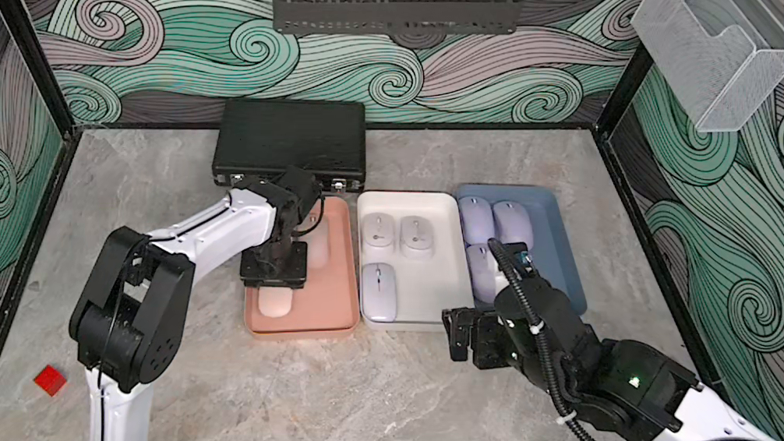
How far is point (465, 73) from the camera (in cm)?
118.9
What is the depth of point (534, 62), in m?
1.169
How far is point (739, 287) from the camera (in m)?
0.901
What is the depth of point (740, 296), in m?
0.899
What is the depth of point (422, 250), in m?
1.007
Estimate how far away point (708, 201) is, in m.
0.972
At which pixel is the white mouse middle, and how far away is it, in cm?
(379, 228), 103.7 cm
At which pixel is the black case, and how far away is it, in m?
(334, 135), 1.130 m
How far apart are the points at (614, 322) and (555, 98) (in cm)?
51.2
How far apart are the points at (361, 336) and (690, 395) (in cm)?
50.8
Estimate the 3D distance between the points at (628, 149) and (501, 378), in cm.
61.2
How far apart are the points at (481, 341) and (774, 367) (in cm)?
52.0
